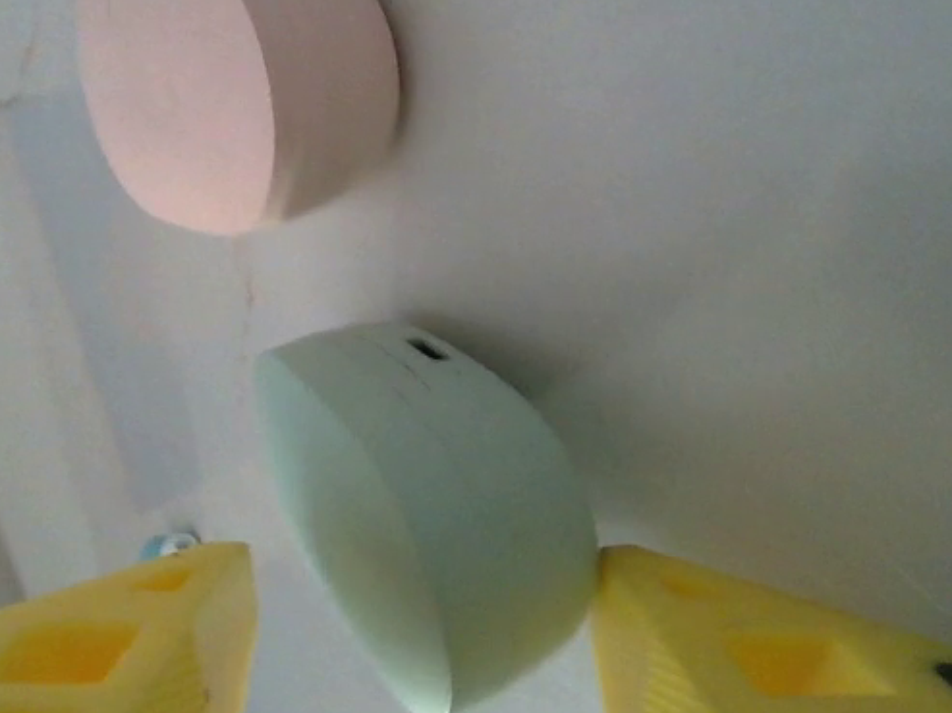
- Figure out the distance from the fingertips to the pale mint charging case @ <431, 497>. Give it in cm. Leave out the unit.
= 2.1
